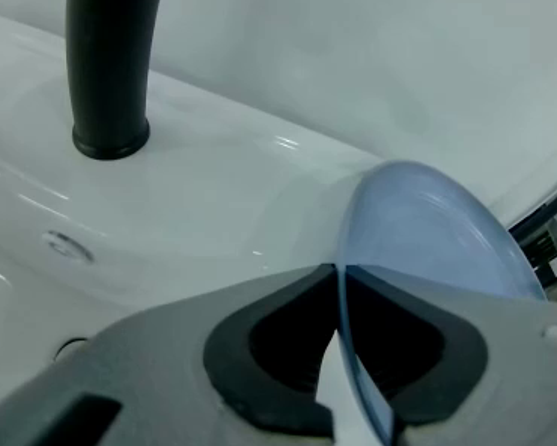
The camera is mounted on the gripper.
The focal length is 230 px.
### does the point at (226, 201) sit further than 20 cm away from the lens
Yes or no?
No

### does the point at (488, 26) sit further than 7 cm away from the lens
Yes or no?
Yes

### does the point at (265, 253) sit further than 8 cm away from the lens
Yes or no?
Yes

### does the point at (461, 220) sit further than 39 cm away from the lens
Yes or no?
No

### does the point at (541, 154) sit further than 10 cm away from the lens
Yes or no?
Yes

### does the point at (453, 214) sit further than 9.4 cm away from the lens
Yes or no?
Yes

